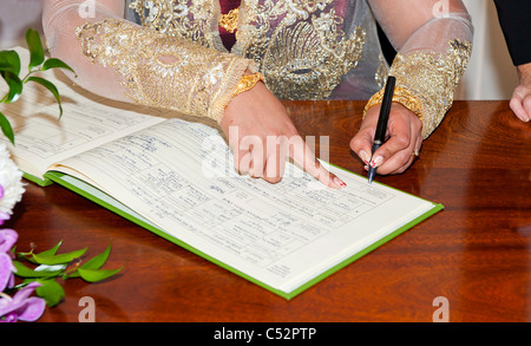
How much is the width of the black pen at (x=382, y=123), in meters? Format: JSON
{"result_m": 0.010}
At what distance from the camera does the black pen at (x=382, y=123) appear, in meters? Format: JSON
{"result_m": 1.104}
